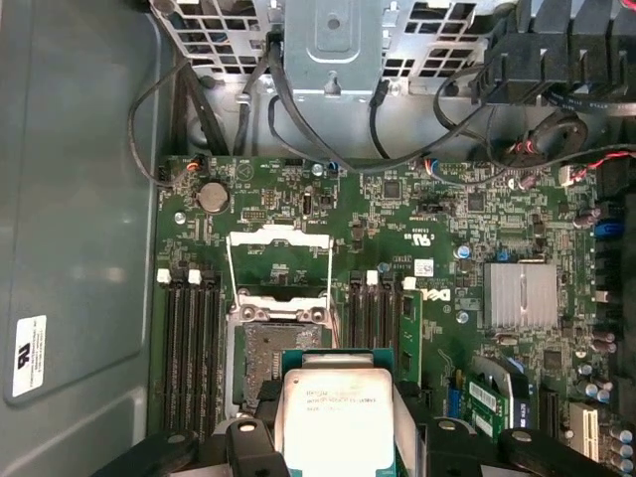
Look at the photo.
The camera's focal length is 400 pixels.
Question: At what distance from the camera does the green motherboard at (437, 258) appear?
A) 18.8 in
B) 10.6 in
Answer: B) 10.6 in

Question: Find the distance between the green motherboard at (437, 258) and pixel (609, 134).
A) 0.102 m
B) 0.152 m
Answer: B) 0.152 m

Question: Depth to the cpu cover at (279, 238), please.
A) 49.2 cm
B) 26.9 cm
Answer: B) 26.9 cm

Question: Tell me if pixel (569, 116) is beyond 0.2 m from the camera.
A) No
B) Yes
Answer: B) Yes

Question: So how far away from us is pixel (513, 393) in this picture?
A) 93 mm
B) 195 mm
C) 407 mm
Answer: B) 195 mm

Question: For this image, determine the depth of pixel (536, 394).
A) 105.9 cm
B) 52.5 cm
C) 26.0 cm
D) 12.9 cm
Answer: C) 26.0 cm

